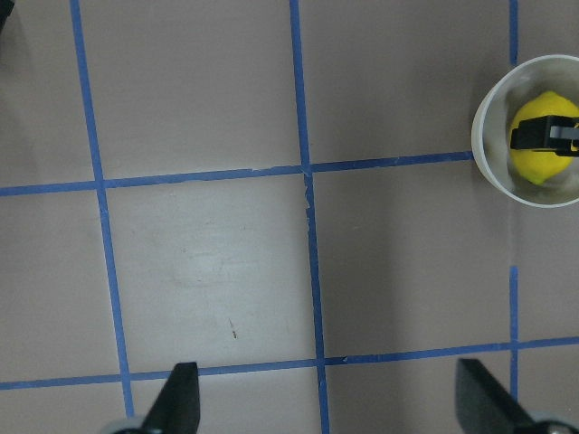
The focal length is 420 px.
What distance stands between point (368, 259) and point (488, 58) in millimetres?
267

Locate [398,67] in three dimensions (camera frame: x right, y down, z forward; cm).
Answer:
(12.0, -17.0, 47.1)

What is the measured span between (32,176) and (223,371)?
320mm

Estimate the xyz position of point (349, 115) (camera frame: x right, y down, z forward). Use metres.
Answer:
(0.066, -0.118, 0.477)

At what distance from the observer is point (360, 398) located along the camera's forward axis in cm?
52.5

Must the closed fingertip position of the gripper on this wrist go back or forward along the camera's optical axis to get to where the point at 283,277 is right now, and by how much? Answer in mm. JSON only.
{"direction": "forward", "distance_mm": 341}

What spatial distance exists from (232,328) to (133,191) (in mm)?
201

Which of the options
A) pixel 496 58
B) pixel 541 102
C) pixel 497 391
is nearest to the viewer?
pixel 497 391

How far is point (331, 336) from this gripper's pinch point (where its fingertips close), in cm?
36.5

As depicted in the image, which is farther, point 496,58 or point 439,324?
point 439,324

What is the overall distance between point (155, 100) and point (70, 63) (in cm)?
10.1

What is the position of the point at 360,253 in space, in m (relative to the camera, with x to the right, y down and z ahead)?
(0.082, 0.042, 0.499)

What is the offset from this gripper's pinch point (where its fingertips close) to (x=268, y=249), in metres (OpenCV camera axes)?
(-0.040, -0.021, 0.336)

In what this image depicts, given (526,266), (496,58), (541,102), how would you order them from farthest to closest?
(526,266)
(496,58)
(541,102)

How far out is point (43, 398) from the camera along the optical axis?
516 mm

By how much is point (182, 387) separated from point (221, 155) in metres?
0.38

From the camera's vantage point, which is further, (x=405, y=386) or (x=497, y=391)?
(x=405, y=386)

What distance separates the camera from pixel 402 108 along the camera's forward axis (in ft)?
1.57

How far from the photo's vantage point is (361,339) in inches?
20.23

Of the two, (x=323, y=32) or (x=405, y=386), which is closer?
(x=323, y=32)

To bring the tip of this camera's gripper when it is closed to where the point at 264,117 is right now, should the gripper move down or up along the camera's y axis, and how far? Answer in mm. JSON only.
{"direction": "up", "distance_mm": 172}

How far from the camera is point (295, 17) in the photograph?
18.17 inches

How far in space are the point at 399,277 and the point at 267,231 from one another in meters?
0.17

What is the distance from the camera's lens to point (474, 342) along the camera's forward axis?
0.52m

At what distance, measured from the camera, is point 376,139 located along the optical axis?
1.581ft

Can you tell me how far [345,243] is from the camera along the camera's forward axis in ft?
1.63

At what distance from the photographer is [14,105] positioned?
0.47m
